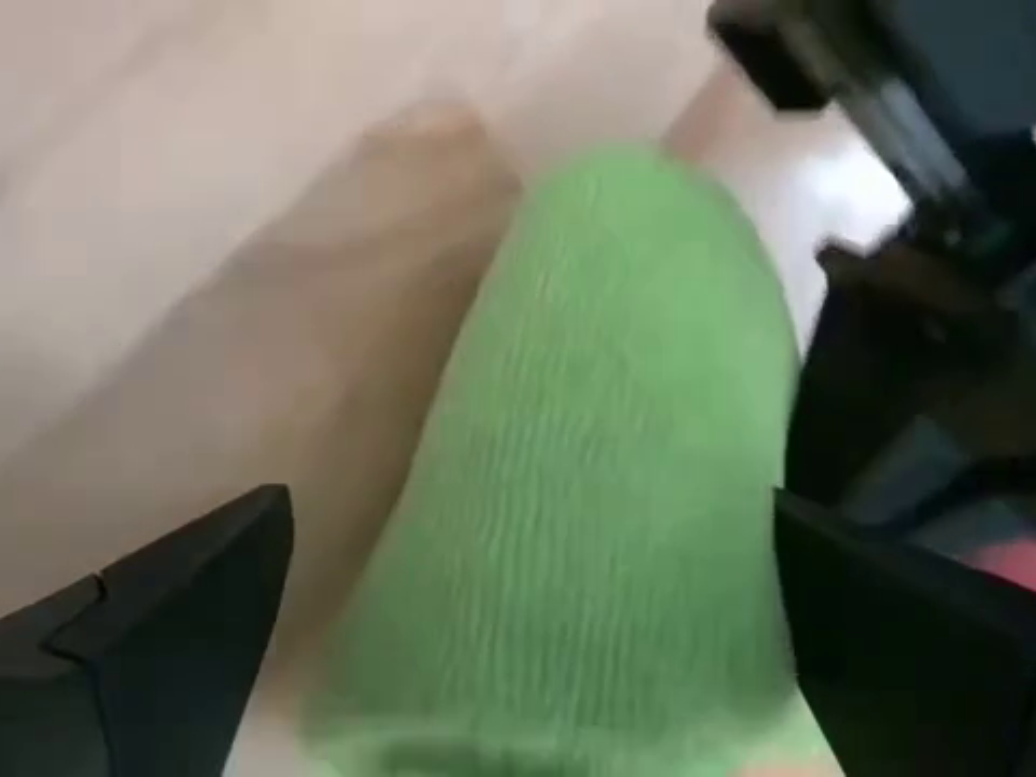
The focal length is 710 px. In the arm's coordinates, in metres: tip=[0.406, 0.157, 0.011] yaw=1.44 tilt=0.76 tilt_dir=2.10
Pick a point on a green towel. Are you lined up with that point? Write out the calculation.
Green towel: pixel (560, 644)
Spot straight below the gripper: (533, 511)
Gap right in the picture ≈ -0.011 m, ignoring height (the point only appears right of the landing spot because of the viewpoint)
Gap up in the picture ≈ -0.015 m
Picture right, in the arm's axes = (cos(yaw), sin(yaw)) = (cos(1.44), sin(1.44)) = (0.130, 0.991)
Picture up, in the arm's axes = (-sin(yaw), cos(yaw)) = (-0.991, 0.130)
Move = gap right · picture right + gap up · picture up = -0.011 · (0.130, 0.991) + (-0.015) · (-0.991, 0.130) = (0.013, -0.013) m
Target = tip + move = (0.406, 0.157) + (0.013, -0.013) = (0.419, 0.144) m
Length of the move = √(0.013² + (-0.013)²) = 0.018 m
Lined up (within 0.02 m)? 0.018 < 0.02, so yes
